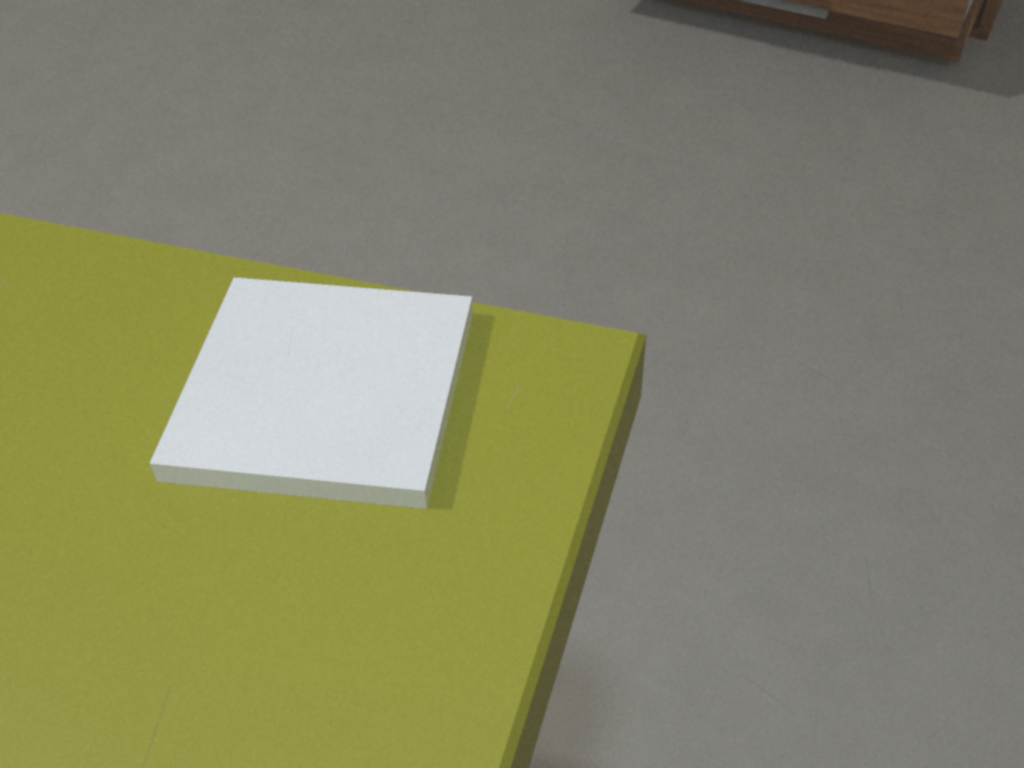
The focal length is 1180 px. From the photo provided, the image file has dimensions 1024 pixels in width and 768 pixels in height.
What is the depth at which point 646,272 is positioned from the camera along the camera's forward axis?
1300 millimetres

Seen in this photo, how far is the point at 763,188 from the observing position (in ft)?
4.584

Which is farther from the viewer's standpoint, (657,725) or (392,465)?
(657,725)

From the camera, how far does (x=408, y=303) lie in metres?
0.329

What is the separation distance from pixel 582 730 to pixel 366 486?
697 mm

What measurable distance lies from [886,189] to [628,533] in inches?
23.48

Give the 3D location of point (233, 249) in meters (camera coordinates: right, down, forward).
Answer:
(-0.317, -0.153, 1.343)

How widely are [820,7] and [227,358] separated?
1297 millimetres

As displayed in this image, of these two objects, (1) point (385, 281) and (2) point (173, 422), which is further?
(1) point (385, 281)

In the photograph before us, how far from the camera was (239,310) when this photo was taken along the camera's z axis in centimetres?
32.9

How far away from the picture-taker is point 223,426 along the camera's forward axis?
29.9 cm

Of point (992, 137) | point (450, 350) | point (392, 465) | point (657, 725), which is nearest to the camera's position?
point (392, 465)

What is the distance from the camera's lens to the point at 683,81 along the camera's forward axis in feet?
5.109

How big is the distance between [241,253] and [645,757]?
73.5 centimetres

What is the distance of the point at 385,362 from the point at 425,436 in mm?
29

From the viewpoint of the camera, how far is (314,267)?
1.318 meters

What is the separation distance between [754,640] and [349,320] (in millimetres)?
739

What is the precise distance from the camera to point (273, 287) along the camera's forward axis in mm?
335

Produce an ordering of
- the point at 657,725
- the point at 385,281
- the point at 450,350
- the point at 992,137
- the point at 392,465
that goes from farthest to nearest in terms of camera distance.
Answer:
the point at 992,137 > the point at 385,281 > the point at 657,725 > the point at 450,350 > the point at 392,465

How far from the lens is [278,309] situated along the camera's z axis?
32.9cm

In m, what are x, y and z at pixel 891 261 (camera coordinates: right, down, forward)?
(0.420, -0.135, 1.303)

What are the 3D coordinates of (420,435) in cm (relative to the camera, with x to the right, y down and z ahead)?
(-2.3, 1.3, 29.6)

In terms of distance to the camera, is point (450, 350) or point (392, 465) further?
point (450, 350)
